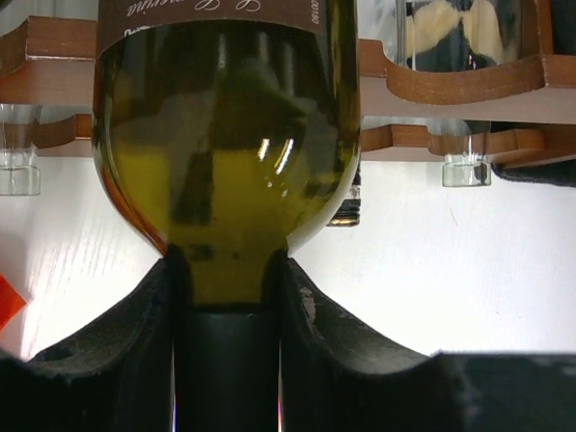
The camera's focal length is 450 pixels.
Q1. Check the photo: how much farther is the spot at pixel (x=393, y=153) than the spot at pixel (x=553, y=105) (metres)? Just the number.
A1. 0.104

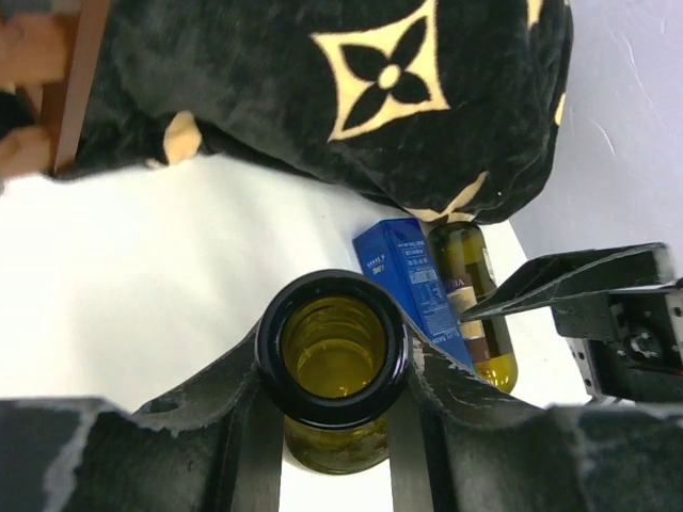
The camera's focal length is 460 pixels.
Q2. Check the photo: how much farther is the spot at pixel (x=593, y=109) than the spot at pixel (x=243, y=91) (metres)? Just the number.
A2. 0.308

